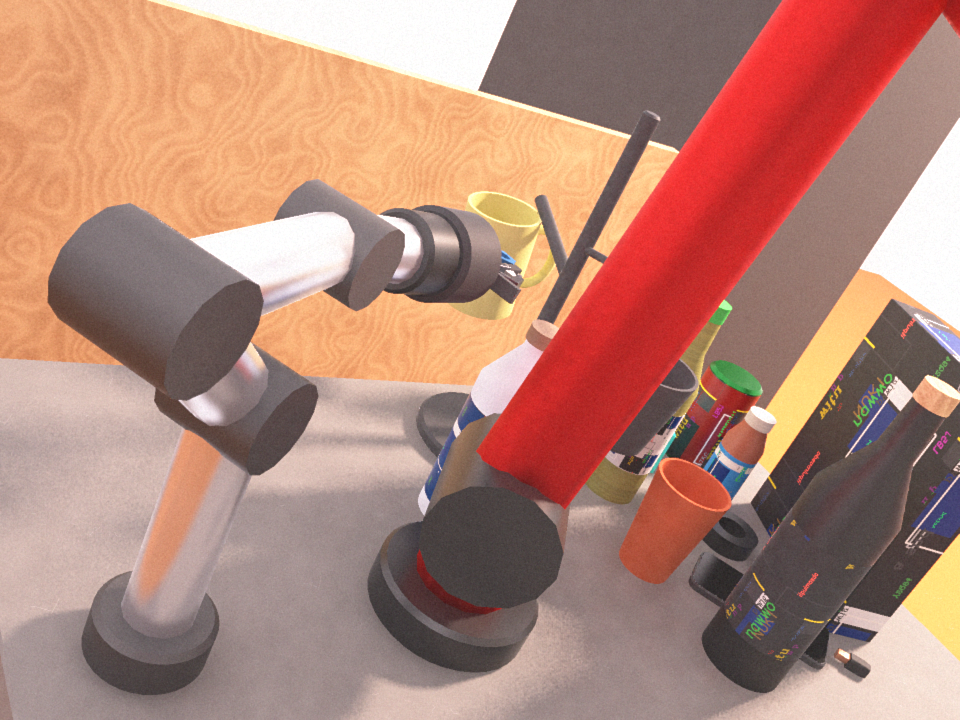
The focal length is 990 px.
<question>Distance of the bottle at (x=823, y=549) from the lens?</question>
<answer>30.8 inches</answer>
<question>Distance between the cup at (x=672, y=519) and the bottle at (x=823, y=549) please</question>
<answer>5.5 inches</answer>
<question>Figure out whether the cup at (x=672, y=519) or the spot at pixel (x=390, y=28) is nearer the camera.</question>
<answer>the cup at (x=672, y=519)</answer>
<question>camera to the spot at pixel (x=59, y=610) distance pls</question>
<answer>24.4 inches</answer>
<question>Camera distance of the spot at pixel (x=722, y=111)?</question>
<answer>22.5 inches</answer>
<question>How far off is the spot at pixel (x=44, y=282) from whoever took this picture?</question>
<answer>41.2 inches</answer>
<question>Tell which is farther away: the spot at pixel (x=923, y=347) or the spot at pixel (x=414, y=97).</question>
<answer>the spot at pixel (x=414, y=97)</answer>
